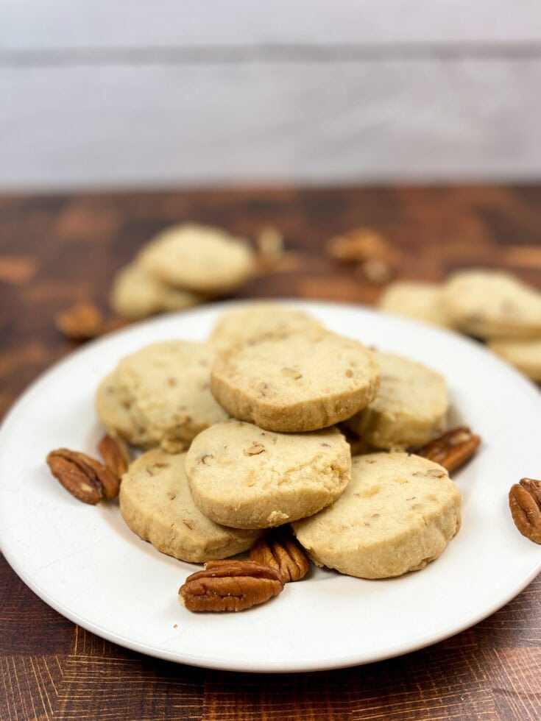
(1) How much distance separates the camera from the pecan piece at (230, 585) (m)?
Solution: Somewhere near 0.309 meters.
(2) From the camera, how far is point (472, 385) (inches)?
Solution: That's 16.0 inches.
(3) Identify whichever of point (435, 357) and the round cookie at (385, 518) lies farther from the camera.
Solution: Point (435, 357) is further.
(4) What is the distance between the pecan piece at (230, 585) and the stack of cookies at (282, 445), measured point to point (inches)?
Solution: Around 2.0 inches.
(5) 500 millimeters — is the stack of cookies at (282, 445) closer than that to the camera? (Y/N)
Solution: Y
